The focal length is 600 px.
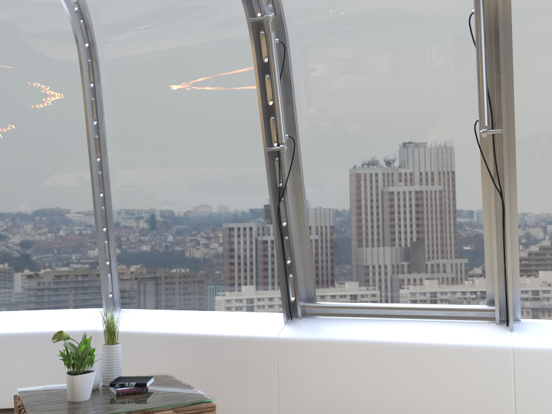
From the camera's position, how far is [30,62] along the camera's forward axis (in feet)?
15.5

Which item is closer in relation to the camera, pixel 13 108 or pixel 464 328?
pixel 464 328

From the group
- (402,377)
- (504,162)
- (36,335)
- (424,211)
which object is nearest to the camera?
(504,162)

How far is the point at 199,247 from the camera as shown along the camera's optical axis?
4894mm

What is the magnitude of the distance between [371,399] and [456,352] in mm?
642

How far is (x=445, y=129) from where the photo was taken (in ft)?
13.3

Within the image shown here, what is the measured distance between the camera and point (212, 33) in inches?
174

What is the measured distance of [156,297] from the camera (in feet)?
16.9

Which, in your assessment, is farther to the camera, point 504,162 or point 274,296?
point 274,296

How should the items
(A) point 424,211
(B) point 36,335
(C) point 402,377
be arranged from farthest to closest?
(B) point 36,335
(A) point 424,211
(C) point 402,377

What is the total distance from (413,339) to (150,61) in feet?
9.28

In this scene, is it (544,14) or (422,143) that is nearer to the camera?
(544,14)

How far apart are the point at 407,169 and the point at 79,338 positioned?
9.34 feet

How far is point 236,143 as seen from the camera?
4.58 metres

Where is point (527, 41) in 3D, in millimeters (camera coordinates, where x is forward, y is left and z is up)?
(3780, -1567, 1029)

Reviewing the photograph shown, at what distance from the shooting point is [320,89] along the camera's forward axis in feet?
14.0

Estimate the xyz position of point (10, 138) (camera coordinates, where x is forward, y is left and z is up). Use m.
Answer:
(4.83, 2.14, 0.55)

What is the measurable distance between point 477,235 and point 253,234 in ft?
5.43

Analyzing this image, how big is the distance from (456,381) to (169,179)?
8.57ft

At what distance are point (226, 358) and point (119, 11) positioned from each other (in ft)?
8.83

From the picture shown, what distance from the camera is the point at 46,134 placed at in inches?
192

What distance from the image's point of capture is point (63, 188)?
197 inches

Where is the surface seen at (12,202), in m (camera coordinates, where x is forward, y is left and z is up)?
(4.94, 2.18, 0.04)
